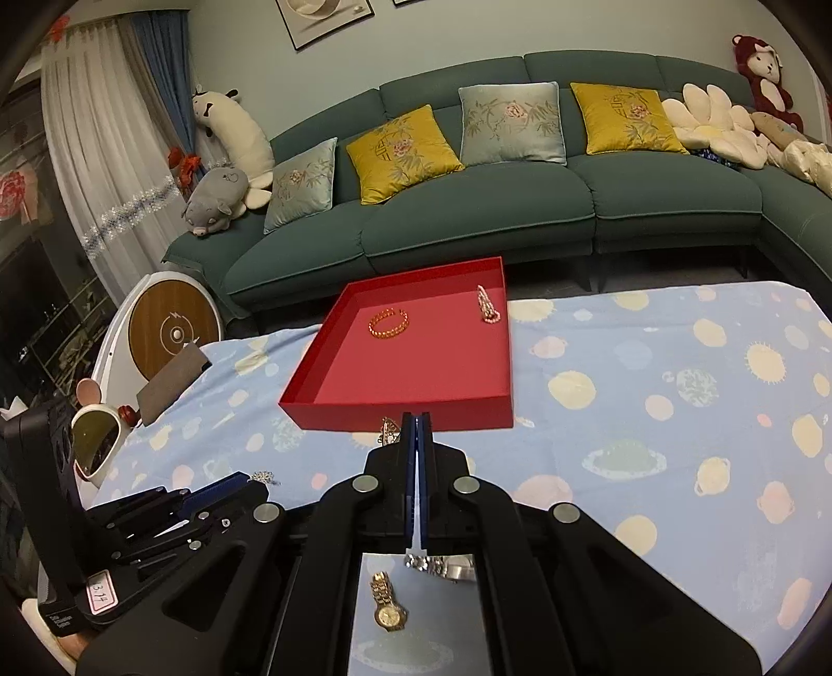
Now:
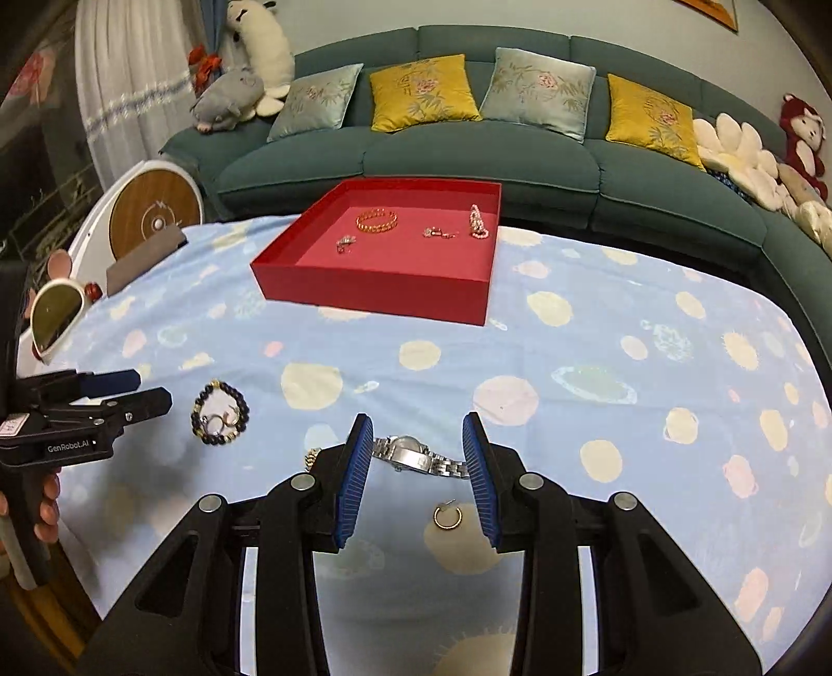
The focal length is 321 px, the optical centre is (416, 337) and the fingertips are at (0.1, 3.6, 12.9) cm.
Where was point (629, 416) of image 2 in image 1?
[660, 483]
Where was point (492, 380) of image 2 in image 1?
[526, 484]
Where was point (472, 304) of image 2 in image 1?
[499, 409]
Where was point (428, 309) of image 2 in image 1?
[456, 420]
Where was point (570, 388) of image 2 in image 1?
[601, 472]
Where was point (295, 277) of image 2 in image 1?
[322, 409]
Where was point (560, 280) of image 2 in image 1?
[577, 352]
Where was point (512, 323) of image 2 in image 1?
[539, 418]
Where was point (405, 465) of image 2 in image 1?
[459, 579]
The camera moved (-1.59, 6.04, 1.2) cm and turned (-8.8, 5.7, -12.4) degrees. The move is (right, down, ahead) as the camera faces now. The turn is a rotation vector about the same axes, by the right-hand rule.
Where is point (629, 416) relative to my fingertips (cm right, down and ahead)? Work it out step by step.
Same point in image 1: (660, 483)
Lens distortion: too large to triangulate
Estimated depth ≈ 19.5 cm
Right of the camera ≈ 15.9 cm
Down from the camera ≈ 5.9 cm
Offset = (right, down, depth) − fingertips = (15.9, 5.9, 19.5) − (0.1, 3.6, 12.9) = (15.8, 2.3, 6.6) cm
Between the fingers? no
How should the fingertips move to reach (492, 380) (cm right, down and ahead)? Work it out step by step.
Same point in image 1: (526, 484)
Lens distortion: too large to triangulate
Estimated depth ≈ 23.3 cm
Right of the camera ≈ 5.7 cm
Down from the camera ≈ 3.2 cm
Offset = (right, down, depth) − fingertips = (5.7, 3.2, 23.3) − (0.1, 3.6, 12.9) = (5.6, -0.4, 10.4) cm
Between the fingers? no
